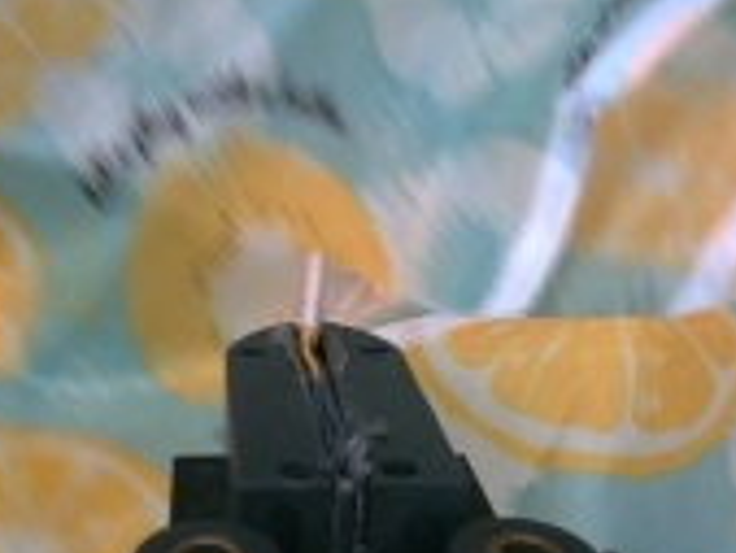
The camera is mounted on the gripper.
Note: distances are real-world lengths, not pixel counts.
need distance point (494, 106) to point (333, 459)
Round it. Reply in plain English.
My estimate is 11 centimetres.

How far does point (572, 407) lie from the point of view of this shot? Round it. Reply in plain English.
About 15 centimetres.

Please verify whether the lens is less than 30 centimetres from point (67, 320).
yes

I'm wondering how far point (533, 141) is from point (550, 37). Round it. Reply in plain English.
Just about 2 centimetres.

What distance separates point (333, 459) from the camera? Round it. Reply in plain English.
Depth: 8 centimetres.

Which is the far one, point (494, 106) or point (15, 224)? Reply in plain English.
Farther: point (494, 106)

